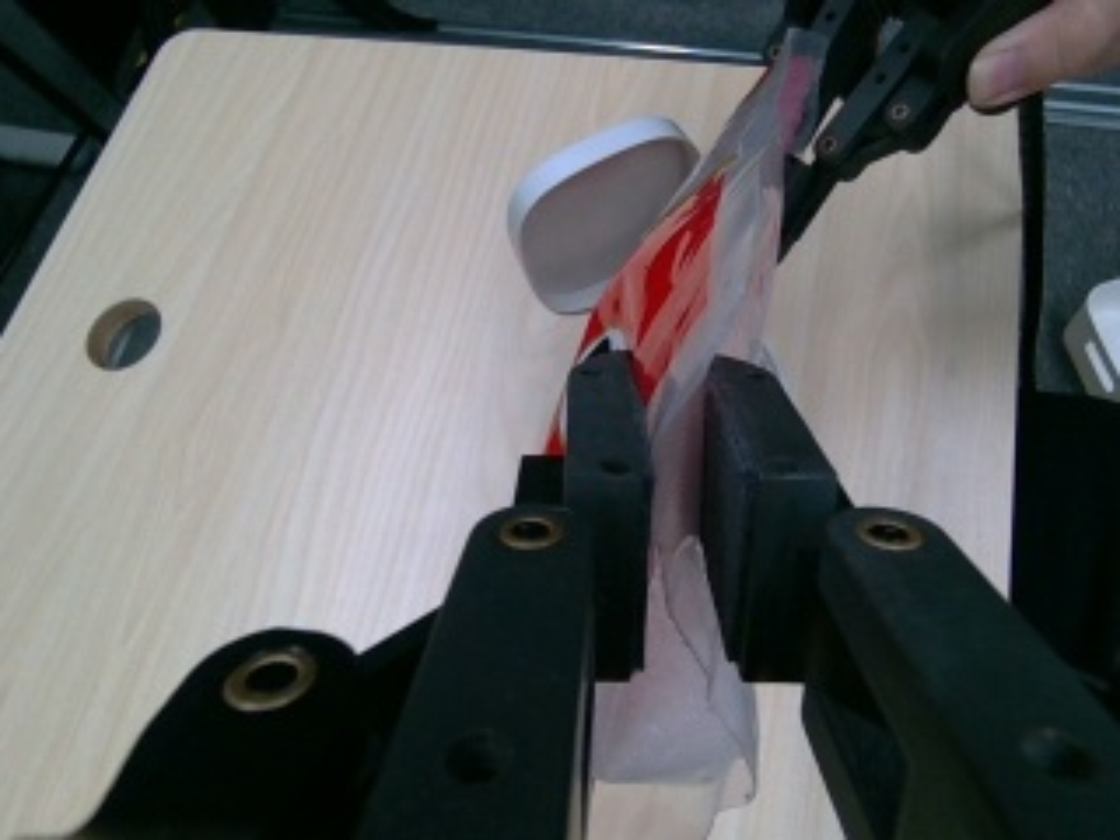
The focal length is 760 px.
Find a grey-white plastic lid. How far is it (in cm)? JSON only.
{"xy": [586, 201], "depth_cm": 26.9}
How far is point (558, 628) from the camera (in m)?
0.064
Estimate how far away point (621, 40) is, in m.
1.310
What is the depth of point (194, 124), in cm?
52.7
